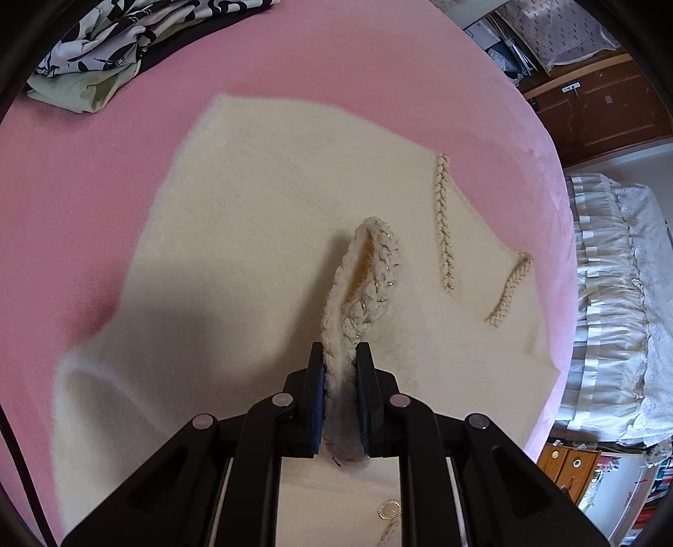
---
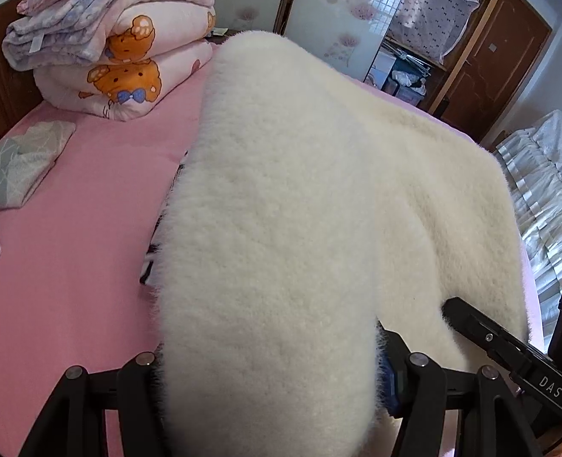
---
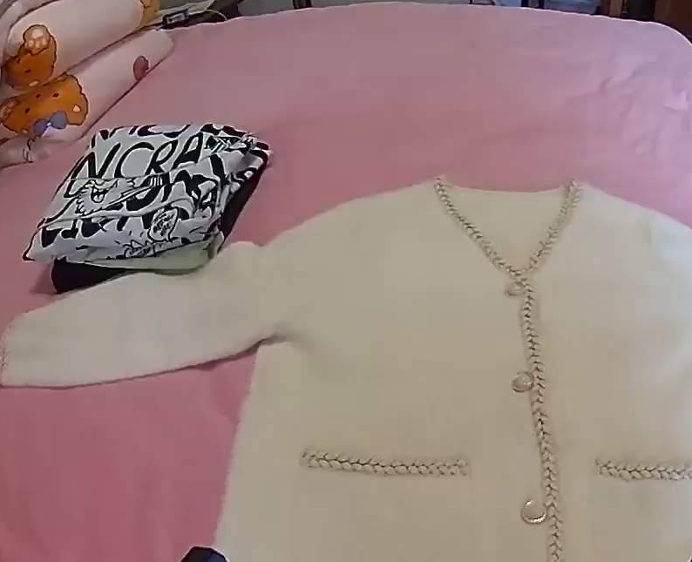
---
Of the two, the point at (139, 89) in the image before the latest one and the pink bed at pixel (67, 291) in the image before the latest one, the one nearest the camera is the pink bed at pixel (67, 291) in the image before the latest one.
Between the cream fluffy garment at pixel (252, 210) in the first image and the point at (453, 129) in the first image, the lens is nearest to the cream fluffy garment at pixel (252, 210) in the first image.
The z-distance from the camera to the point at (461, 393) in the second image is 2.3 inches.
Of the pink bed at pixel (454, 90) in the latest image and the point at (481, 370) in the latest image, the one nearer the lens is the point at (481, 370) in the latest image.
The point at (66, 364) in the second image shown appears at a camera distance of 11.9 inches.
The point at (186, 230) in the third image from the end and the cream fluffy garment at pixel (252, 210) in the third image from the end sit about 1.6 inches from each other.
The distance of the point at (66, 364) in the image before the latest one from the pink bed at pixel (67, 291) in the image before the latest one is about 5.6 inches.
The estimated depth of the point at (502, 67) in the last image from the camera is 41.9 inches.
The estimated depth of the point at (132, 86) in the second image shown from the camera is 24.4 inches.
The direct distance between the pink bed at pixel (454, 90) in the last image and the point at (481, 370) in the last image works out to 26.7 inches.
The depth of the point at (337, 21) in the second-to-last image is 55.9 inches.
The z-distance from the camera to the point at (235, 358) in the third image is 22.7 inches.
